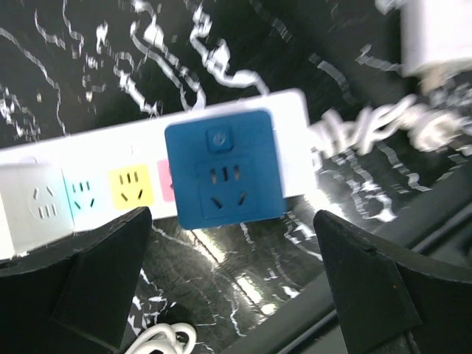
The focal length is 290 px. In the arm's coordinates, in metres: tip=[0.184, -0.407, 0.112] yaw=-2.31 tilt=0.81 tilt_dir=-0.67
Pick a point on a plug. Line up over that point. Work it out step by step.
Plug: pixel (35, 214)
Spot straight below the gripper: (234, 214)
Error right in the image ≈ -0.142 m
Error up in the image ≈ -0.009 m
Image right, in the arm's axes = (cos(yaw), sin(yaw)) = (cos(-2.31), sin(-2.31)) = (-0.674, -0.739)
Image up, in the arm's axes = (-sin(yaw), cos(yaw)) = (0.739, -0.674)
Move = error right × image right + error up × image up = -0.142 × (-0.674, -0.739) + (-0.009) × (0.739, -0.674) = (0.089, 0.111) m
Goal = tip + move = (0.184, -0.407) + (0.089, 0.111) = (0.273, -0.296) m
Distance to move = √(0.089² + 0.111²) = 0.142 m
Already lined up (within 0.02 m)? 0.142 ≥ 0.02, so no
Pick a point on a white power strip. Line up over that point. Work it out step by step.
White power strip: pixel (100, 158)
Spot straight below the gripper: (234, 214)
Error right in the image ≈ -0.113 m
Error up in the image ≈ 0.031 m
Image right, in the arm's axes = (cos(yaw), sin(yaw)) = (cos(-2.31), sin(-2.31)) = (-0.674, -0.739)
Image up, in the arm's axes = (-sin(yaw), cos(yaw)) = (0.739, -0.674)
Move = error right × image right + error up × image up = -0.113 × (-0.674, -0.739) + 0.031 × (0.739, -0.674) = (0.099, 0.063) m
Goal = tip + move = (0.184, -0.407) + (0.099, 0.063) = (0.283, -0.344) m
Distance to move = √(0.099² + 0.063²) = 0.117 m
Already lined up (within 0.02 m)? 0.117 ≥ 0.02, so no
